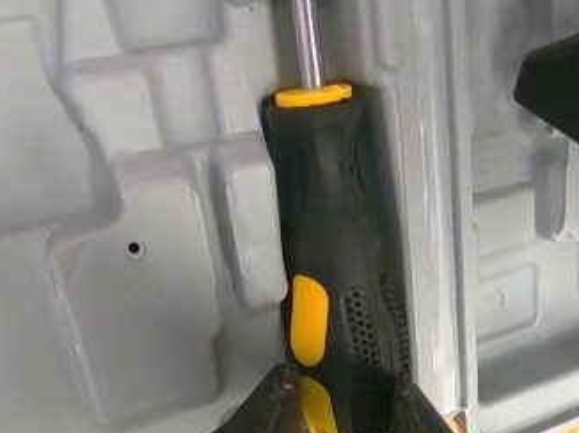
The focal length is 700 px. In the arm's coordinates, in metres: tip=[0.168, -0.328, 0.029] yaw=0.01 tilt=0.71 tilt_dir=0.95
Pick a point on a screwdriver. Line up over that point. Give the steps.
Screwdriver: pixel (343, 311)
Spot straight below the gripper: (344, 390)
Error right in the picture ≈ -0.004 m
Error up in the picture ≈ 0.021 m
Picture right, in the arm's axes = (cos(yaw), sin(yaw)) = (cos(0.01), sin(0.01)) = (1.000, 0.010)
Picture up, in the arm's axes = (-sin(yaw), cos(yaw)) = (-0.010, 1.000)
Move = error right × picture right + error up × picture up = -0.004 × (1.000, 0.010) + 0.021 × (-0.010, 1.000) = (-0.004, 0.021) m
Target = tip + move = (0.168, -0.328) + (-0.004, 0.021) = (0.164, -0.307) m
Distance to move = √((-0.004)² + 0.021²) = 0.021 m
Already lined up (within 0.02 m)? 0.021 ≥ 0.02, so no
